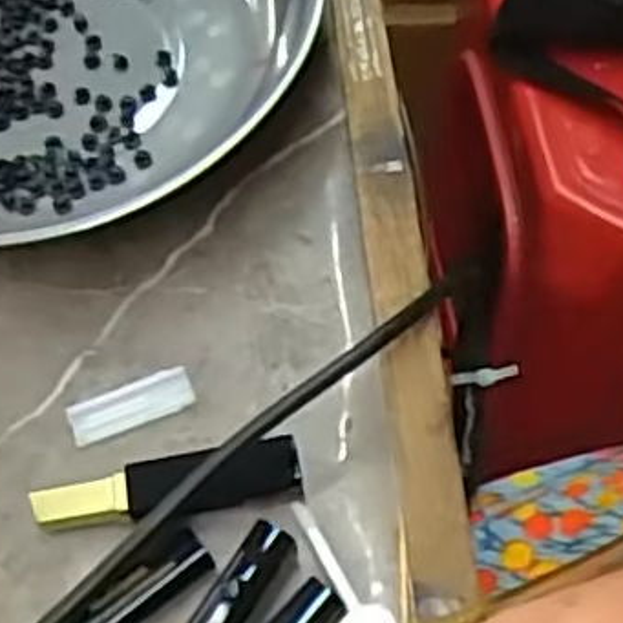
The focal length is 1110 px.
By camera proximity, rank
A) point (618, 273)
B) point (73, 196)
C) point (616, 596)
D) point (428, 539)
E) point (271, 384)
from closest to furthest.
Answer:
point (616, 596)
point (428, 539)
point (271, 384)
point (73, 196)
point (618, 273)

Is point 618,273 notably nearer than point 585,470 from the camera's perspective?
No

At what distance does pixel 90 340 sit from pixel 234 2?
0.157 meters

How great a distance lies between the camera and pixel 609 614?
0.239 m

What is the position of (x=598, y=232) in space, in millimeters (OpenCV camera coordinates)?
(153, -42, 609)

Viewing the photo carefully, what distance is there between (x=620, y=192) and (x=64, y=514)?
38.6 centimetres

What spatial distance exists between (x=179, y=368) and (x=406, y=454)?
88 millimetres

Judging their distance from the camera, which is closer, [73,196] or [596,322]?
[73,196]

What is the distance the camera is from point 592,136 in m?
0.634

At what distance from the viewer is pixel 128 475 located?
34.3 centimetres

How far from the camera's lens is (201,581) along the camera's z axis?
33.0 centimetres

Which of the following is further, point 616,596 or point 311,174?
point 311,174

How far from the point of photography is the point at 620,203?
0.609m

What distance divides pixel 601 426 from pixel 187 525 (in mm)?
415

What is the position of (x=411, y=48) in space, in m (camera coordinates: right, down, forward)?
(0.078, -0.206, 0.879)

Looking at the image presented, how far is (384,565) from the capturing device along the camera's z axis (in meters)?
0.334

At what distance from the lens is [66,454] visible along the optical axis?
360 millimetres

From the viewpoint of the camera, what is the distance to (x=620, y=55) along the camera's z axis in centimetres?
65.2

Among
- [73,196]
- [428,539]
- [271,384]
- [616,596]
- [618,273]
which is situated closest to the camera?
[616,596]

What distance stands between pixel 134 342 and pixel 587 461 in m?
0.191

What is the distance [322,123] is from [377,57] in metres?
0.034

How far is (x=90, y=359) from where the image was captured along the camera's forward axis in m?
0.379

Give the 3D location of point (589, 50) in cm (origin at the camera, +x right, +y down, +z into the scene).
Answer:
(15.9, -15.0, 65.3)
